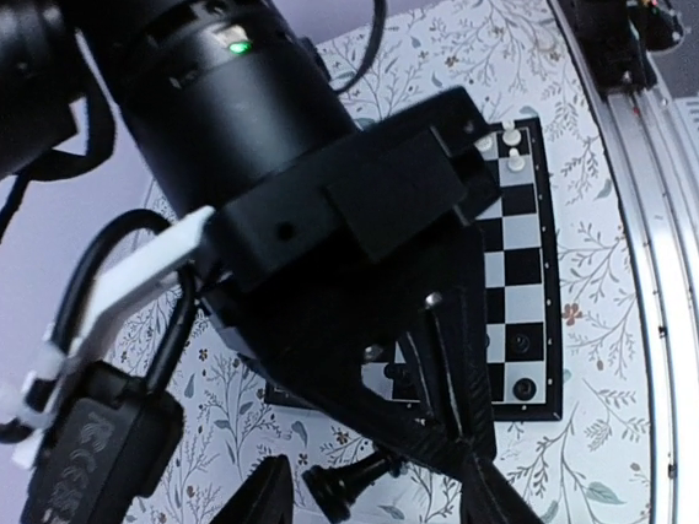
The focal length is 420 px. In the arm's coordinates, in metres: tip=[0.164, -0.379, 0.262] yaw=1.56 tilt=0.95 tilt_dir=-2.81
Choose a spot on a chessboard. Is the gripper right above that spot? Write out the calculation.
Chessboard: at (519, 227)
Spot straight below the gripper: (405, 470)
Error right in the picture ~ 0.029 m
Error up in the picture ~ 0.180 m
Picture right, in the arm's axes = (cos(yaw), sin(yaw)) = (cos(1.56), sin(1.56)) = (0.011, 1.000)
Picture up, in the arm's axes = (-sin(yaw), cos(yaw)) = (-1.000, 0.011)
Move = error right * picture right + error up * picture up = 0.029 * (0.011, 1.000) + 0.180 * (-1.000, 0.011) = (-0.180, 0.031) m
Target = tip + move = (0.164, -0.379) + (-0.180, 0.031) = (-0.016, -0.348) m
Distance to move = sqrt((-0.180)**2 + 0.031**2) = 0.183 m
Lined up (within 0.02 m)? 0.183 >= 0.02, so no
